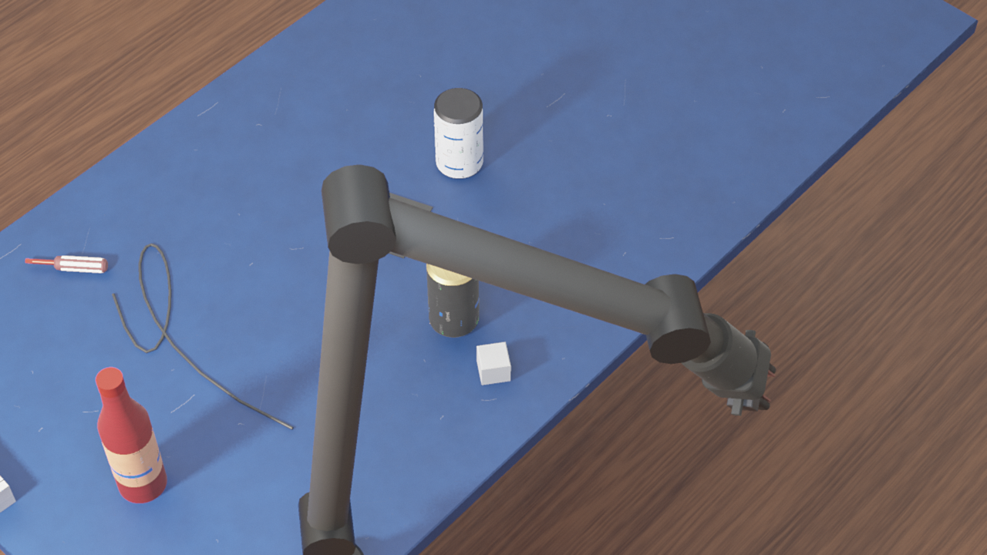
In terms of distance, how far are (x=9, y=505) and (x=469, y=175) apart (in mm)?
760

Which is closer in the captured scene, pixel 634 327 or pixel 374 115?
pixel 634 327

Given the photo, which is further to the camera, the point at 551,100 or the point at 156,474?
the point at 551,100

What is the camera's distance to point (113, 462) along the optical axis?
201.9 cm

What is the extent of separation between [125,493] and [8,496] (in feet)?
0.459

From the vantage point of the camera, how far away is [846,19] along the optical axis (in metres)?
2.586

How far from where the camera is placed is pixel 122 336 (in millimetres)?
2235

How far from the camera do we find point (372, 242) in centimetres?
147.6

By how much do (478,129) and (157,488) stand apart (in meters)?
0.649

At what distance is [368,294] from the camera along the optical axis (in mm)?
1560

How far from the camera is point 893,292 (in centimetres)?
312.5

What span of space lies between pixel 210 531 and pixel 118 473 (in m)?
0.130

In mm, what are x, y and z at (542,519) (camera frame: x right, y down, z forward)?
(81, 401, 2844)

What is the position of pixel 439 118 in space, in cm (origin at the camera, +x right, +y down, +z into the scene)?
(-7.3, -21.5, 231.0)

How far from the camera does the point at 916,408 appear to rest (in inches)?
117.13

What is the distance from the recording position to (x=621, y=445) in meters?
2.930

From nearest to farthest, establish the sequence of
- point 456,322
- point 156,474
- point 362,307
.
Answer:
1. point 362,307
2. point 156,474
3. point 456,322
